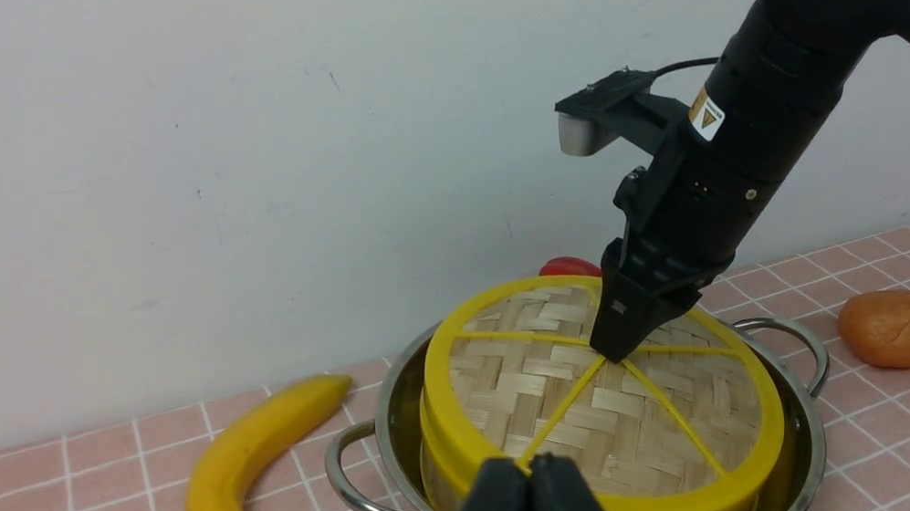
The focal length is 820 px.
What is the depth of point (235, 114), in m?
0.522
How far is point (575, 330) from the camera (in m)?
0.522
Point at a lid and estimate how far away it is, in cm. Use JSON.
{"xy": [663, 421], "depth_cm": 46.7}
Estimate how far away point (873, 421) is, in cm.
62.1
